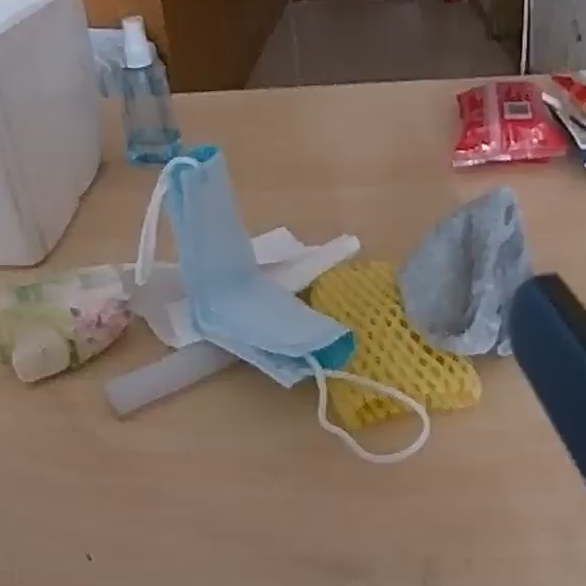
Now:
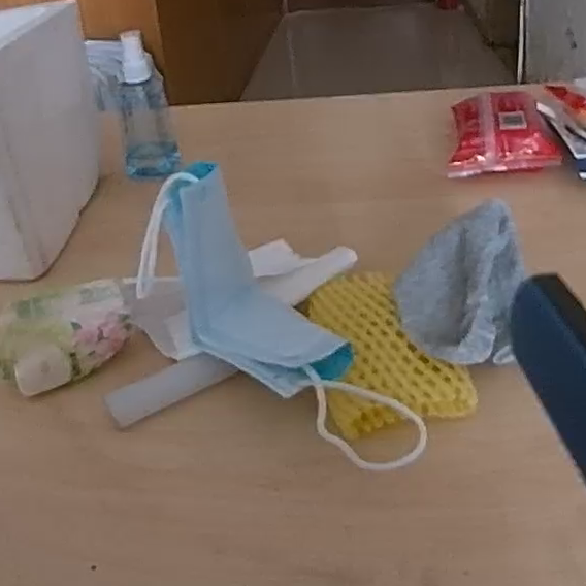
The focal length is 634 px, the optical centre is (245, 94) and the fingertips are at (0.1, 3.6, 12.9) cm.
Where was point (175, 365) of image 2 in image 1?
[176, 353]
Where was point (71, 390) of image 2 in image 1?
[70, 377]
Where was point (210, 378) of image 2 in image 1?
[211, 366]
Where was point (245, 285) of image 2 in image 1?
[247, 272]
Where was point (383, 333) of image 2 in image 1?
[387, 322]
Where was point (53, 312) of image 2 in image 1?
[52, 297]
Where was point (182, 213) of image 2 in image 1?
[182, 197]
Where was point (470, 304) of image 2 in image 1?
[475, 292]
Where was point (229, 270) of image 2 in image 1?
[231, 257]
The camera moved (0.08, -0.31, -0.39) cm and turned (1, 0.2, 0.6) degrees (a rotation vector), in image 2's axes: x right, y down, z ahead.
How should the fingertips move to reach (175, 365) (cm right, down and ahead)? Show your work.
Match in image 1: (176, 353)
Lens distortion: too large to triangulate
Depth ~ 30.6 cm
Right of the camera ~ -3.6 cm
Down from the camera ~ 14.1 cm
From the fingertips = (right, down, depth) - fingertips = (-3.6, 14.1, 30.6) - (0.1, 3.6, 12.9) = (-3.7, 10.5, 17.7) cm
Is that point where the fingertips would close? no
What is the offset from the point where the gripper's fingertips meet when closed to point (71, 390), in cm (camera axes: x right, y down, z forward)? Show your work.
Match in image 1: (70, 377)
Lens distortion: too large to triangulate
Depth ~ 30.6 cm
Right of the camera ~ -9.4 cm
Down from the camera ~ 16.0 cm
From the fingertips = (right, down, depth) - fingertips = (-9.4, 16.0, 30.6) - (0.1, 3.6, 12.9) = (-9.5, 12.4, 17.7) cm
Is that point where the fingertips would close? no
